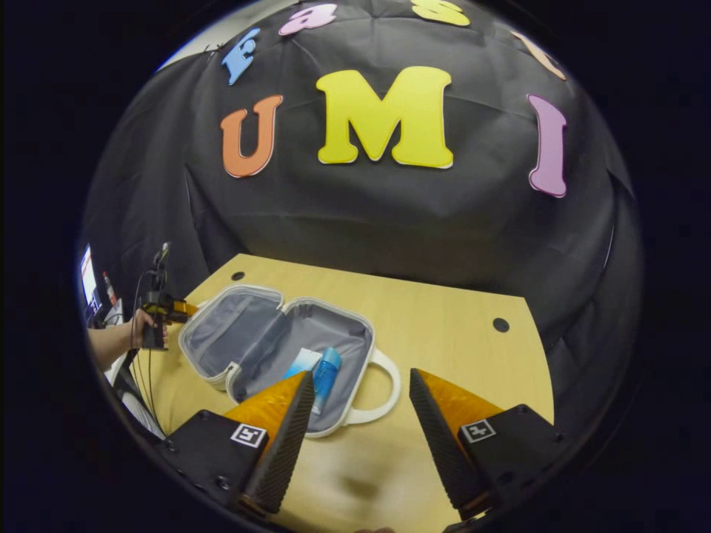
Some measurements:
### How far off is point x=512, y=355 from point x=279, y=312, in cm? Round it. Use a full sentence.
A string stretched from point x=279, y=312 to point x=512, y=355 would measure 58 centimeters.

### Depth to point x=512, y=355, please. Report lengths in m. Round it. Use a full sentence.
The estimated depth of point x=512, y=355 from the camera is 0.43 meters.

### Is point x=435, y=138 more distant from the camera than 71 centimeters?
nope

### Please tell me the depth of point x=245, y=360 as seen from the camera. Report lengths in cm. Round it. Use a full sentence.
Point x=245, y=360 has a depth from the camera of 38 centimeters.

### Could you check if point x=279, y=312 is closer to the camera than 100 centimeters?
yep

